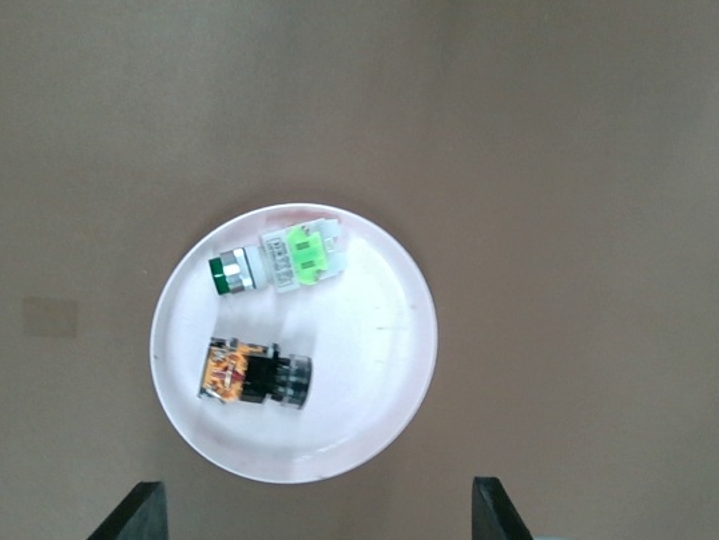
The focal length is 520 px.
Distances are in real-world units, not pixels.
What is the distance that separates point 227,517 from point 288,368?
0.384 feet

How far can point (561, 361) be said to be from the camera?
0.401 m

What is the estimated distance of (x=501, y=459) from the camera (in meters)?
0.395

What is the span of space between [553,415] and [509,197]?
175mm

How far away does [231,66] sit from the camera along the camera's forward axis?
0.318 meters

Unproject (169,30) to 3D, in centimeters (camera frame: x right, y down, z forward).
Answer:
(-11.1, -14.0, 30.7)

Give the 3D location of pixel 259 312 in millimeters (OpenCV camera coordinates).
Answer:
(-65, 28, 336)

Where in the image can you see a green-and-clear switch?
[283, 265]

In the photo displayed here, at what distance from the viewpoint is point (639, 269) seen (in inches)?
16.25

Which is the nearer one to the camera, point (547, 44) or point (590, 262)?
point (547, 44)

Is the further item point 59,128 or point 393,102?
point 393,102

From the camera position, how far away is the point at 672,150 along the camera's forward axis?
0.411m

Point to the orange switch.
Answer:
(258, 373)

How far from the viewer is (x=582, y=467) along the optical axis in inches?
16.38

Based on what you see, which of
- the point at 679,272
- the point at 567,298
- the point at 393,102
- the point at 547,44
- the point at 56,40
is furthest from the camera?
the point at 679,272

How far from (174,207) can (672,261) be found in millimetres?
383

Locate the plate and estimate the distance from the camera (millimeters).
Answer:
(377,330), 359 millimeters

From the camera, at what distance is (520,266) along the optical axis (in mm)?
384

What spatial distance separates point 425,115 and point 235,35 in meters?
0.130

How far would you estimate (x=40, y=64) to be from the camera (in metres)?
0.291
